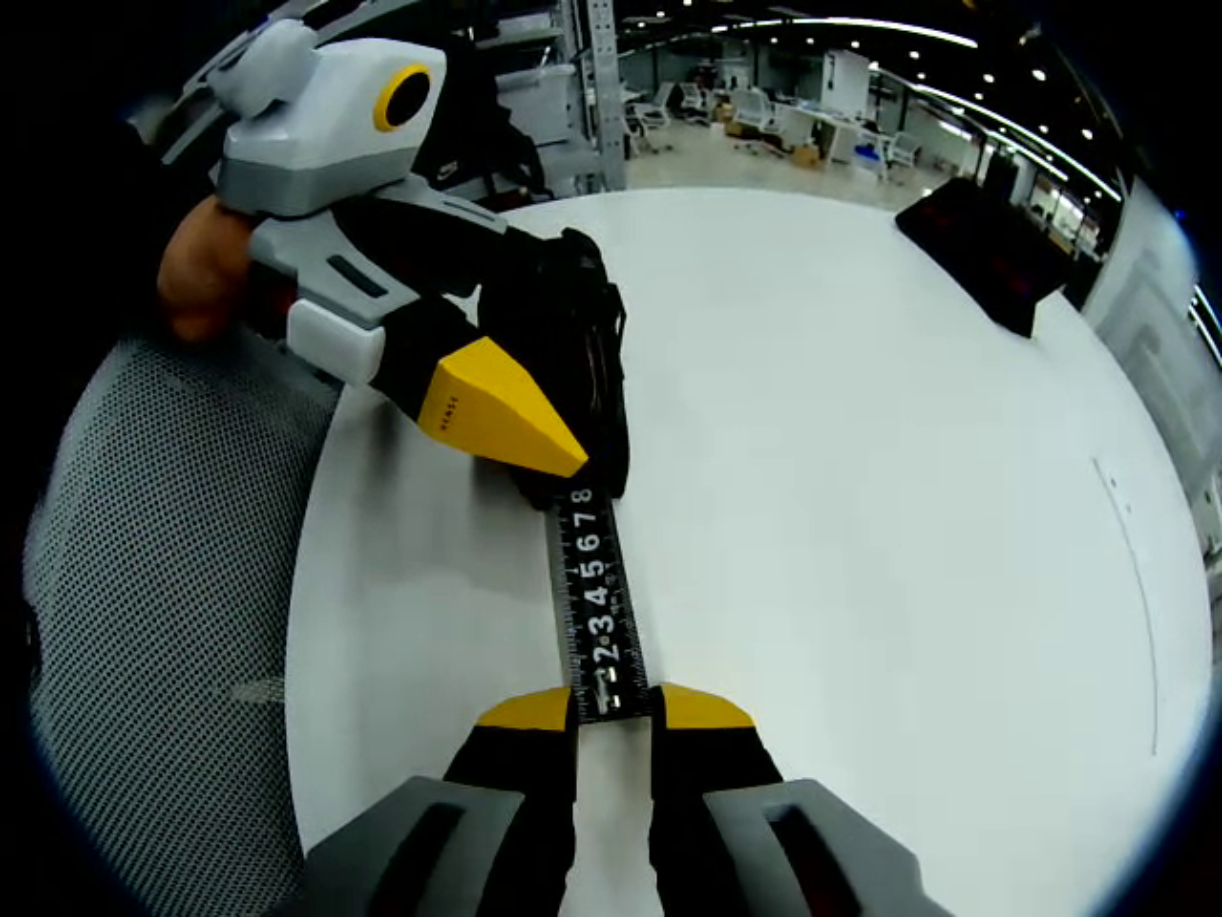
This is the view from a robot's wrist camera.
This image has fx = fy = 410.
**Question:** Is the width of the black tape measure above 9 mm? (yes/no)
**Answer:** yes

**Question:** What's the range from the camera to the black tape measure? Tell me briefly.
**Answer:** Maybe 108 mm.

